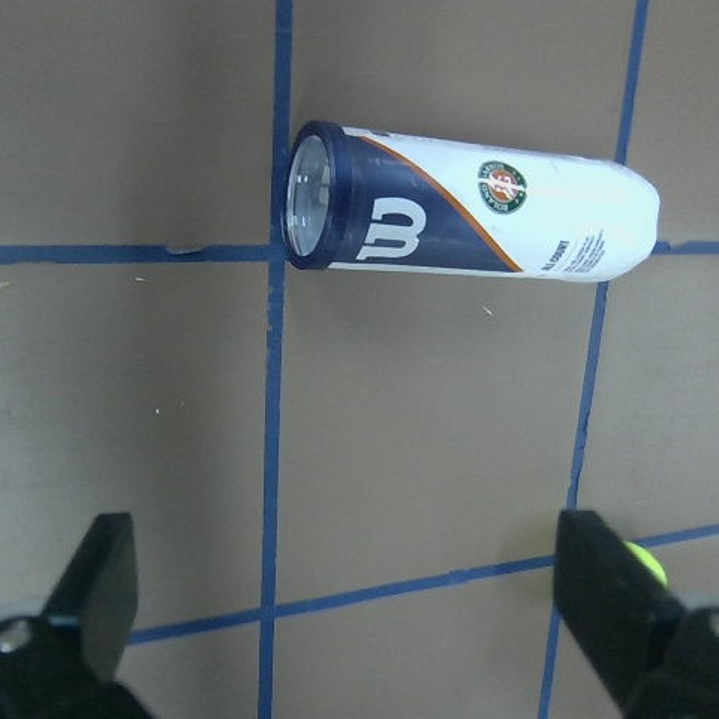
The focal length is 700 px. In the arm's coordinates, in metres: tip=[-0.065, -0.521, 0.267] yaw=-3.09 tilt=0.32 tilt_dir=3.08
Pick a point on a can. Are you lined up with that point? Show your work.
Can: pixel (376, 201)
Spot straight below the gripper: (178, 322)
Offset right in the image ≈ 0.089 m
Offset up in the image ≈ 0.067 m
Image right, in the arm's axes = (cos(yaw), sin(yaw)) = (cos(-3.09), sin(-3.09)) = (-0.999, -0.052)
Image up, in the arm's axes = (-sin(yaw), cos(yaw)) = (0.052, -0.999)
Move = offset right × image right + offset up × image up = 0.089 × (-0.999, -0.052) + 0.067 × (0.052, -0.999) = (-0.085, -0.072) m
Target = tip + move = (-0.065, -0.521) + (-0.085, -0.072) = (-0.150, -0.593) m
Distance to move = √((-0.085)² + (-0.072)²) = 0.111 m
Lined up (within 0.02 m)? 0.111 ≥ 0.02, so no
